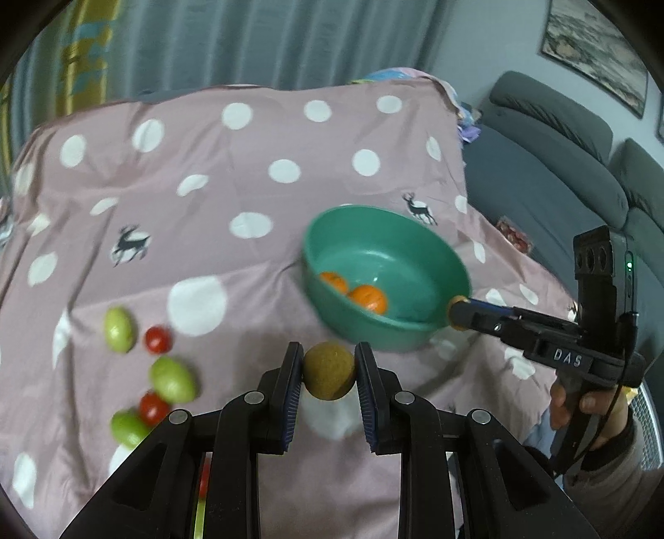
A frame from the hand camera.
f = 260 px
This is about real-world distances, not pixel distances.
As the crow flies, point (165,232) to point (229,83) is 760 mm.
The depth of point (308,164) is 534 mm.
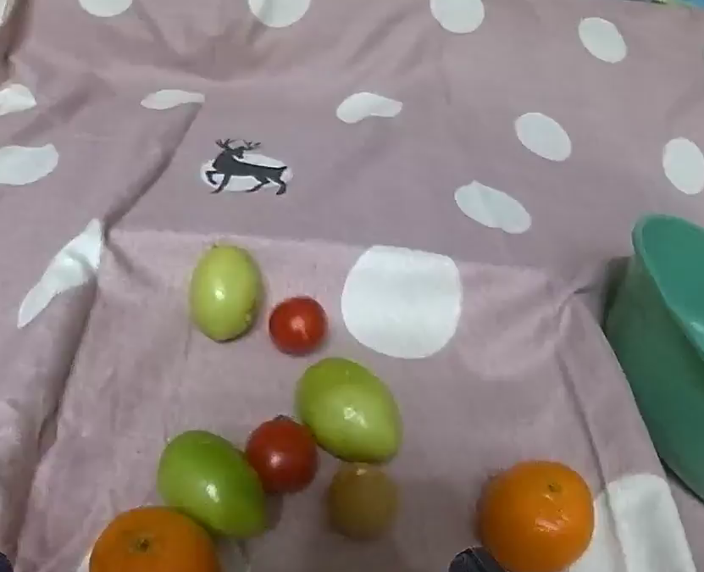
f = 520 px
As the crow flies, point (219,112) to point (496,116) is 296 mm.
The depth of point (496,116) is 553 mm.
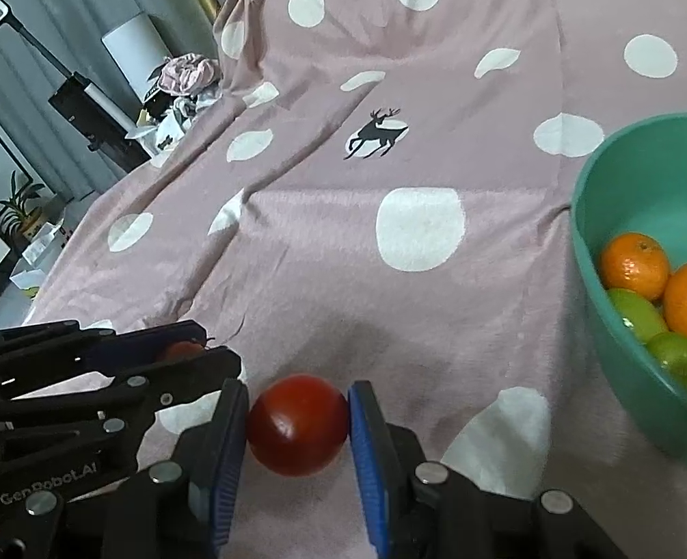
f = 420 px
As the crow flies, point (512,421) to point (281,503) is 126 mm.
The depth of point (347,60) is 587 mm.
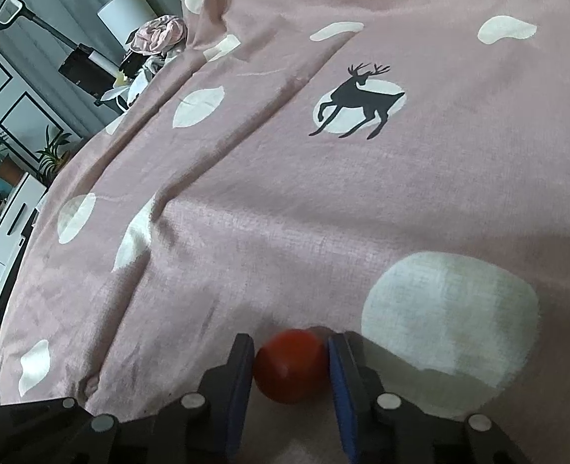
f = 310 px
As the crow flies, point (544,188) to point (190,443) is 184 mm.
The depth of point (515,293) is 76 mm.
